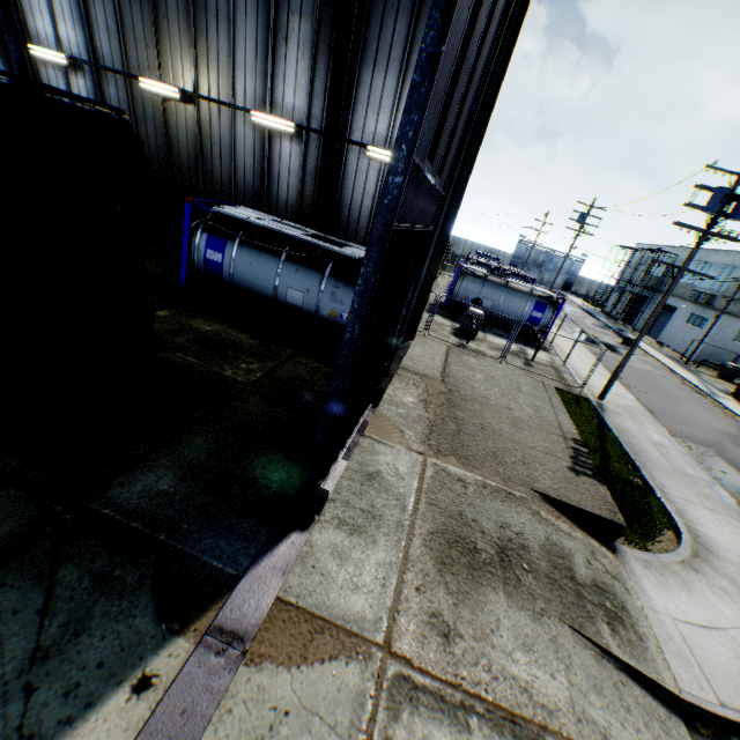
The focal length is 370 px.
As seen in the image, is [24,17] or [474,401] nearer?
[474,401]

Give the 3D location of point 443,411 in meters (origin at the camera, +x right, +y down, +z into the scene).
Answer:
(2.04, 1.14, 10.27)

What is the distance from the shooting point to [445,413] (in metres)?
10.2

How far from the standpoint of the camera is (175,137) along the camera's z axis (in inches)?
559

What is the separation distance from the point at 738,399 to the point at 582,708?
1183 inches

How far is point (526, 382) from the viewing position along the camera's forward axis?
14484 millimetres

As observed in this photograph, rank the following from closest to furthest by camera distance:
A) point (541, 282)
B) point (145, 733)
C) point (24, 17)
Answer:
point (145, 733), point (24, 17), point (541, 282)

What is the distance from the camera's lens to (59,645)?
3566 millimetres

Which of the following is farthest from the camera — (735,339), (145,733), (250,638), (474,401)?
(735,339)

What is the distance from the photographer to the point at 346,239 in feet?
46.9

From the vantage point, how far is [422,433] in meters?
8.92

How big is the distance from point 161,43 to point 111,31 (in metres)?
2.03

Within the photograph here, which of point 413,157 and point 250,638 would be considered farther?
point 250,638

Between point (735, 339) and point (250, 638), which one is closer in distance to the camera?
point (250, 638)

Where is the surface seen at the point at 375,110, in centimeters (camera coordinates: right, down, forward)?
(17, -823, 1173)

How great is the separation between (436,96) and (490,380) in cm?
1072

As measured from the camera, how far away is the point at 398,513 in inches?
250

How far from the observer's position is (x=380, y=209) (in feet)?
12.7

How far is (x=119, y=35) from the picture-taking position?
503 inches

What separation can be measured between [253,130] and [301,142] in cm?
186

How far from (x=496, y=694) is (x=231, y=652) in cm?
303

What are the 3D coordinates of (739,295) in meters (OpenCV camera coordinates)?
(31.11, -6.28, 31.16)

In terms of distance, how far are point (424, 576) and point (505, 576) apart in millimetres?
1411
